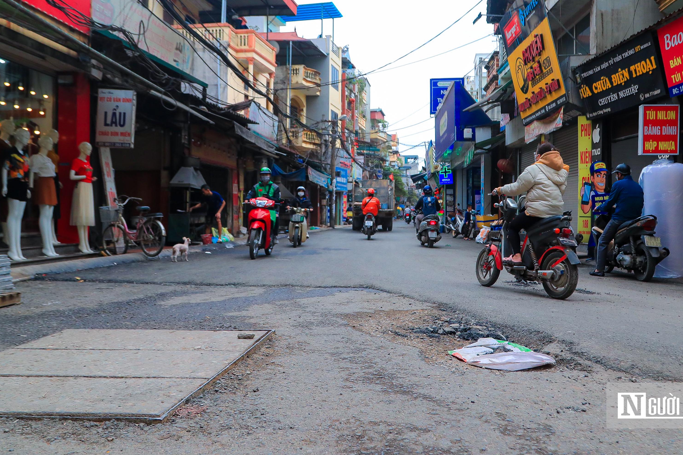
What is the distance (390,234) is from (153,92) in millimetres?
14455

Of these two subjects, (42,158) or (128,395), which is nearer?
(128,395)

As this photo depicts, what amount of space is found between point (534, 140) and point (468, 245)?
12.1ft

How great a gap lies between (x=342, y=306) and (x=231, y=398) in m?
2.59

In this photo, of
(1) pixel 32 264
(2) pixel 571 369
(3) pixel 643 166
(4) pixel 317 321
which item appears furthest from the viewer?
(3) pixel 643 166

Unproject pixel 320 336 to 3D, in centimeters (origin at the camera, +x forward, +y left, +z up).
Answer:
(413, 15, -81)

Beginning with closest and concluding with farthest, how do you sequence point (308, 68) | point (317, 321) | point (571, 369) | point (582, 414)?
point (582, 414)
point (571, 369)
point (317, 321)
point (308, 68)

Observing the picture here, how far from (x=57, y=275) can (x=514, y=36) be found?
1254 cm

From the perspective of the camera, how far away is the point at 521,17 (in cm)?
1405

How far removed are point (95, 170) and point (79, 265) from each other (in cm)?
324

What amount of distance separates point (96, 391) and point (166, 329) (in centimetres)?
154

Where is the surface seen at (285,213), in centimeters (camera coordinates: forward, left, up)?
(2789, 280, 71)

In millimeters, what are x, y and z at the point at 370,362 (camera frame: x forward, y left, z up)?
(3467, -180, -835)

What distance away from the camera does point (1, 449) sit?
2.26 metres

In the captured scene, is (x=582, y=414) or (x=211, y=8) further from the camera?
(x=211, y=8)

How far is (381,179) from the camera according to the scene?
51329 mm

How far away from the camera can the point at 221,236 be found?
630 inches

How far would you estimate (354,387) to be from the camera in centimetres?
298

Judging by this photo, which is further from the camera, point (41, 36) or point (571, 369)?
point (41, 36)

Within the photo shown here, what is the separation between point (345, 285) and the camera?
22.5ft

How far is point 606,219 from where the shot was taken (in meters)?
9.81

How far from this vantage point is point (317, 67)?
42.8 metres

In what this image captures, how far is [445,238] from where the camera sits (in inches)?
853
